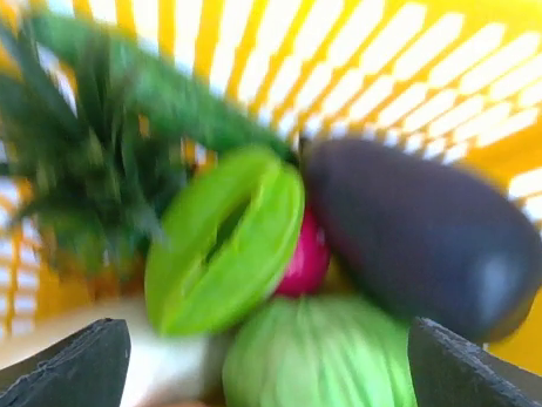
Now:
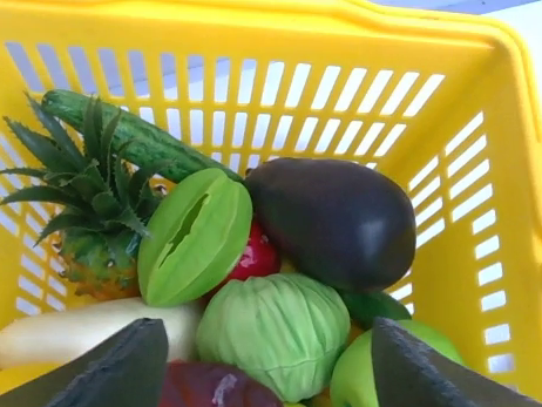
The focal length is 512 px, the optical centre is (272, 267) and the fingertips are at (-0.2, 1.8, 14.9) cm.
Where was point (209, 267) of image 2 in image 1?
[250, 291]
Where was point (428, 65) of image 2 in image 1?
out of view
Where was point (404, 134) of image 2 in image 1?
[531, 122]
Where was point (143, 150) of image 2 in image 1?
[167, 110]
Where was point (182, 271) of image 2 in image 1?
[214, 296]
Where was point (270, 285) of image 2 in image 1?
[336, 327]
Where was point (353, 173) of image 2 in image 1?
[461, 180]
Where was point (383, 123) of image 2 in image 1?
[510, 106]
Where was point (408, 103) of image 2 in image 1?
out of view
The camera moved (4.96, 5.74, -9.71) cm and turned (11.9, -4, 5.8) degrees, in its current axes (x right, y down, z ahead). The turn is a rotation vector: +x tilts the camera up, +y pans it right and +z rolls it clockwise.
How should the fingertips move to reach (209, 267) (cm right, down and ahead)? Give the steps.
In image 1: (250, 291)
Lens distortion: small
With the camera's turn undone = (250, 291) rotated by (-11.9, 4, -5.8) degrees = (294, 400)
Disparity in y = 400 − 267 = 133 px
Pixels from centre = 400 − 267 = 133 px
Depth = (focal length × move down − pixels from centre × move ahead) / disparity = (512 × 5.74 − 133 × (-9.71)) / 133 = (2938.88 − (-1291.43)) / 133 = 4230.31 / 133 = 31.8 cm
Right of the camera = (x − centre x) × depth / focal length = (209 − 272) × 31.8 / 512 = -3.9 cm
Down from the camera = (y − centre y) × depth / focal length = (267 − 267) × 31.8 / 512 = 0.0 cm
Offset = (right, down, depth) − fingertips = (-3.9, 0.0, 31.8) − (-0.2, 1.8, 14.9) = (-3.7, -1.8, 16.9) cm
Would the fingertips close on that exact spot? no
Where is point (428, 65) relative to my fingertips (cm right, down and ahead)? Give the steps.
In image 1: out of view, so can't triangulate
Estimated depth ≈ 29.3 cm
Right of the camera ≈ 9.0 cm
Down from the camera ≈ -11.7 cm
Offset = (right, down, depth) − fingertips = (9.0, -11.7, 29.3) − (-0.2, 1.8, 14.9) = (9.2, -13.5, 14.4) cm
Would the fingertips close on that exact spot? no
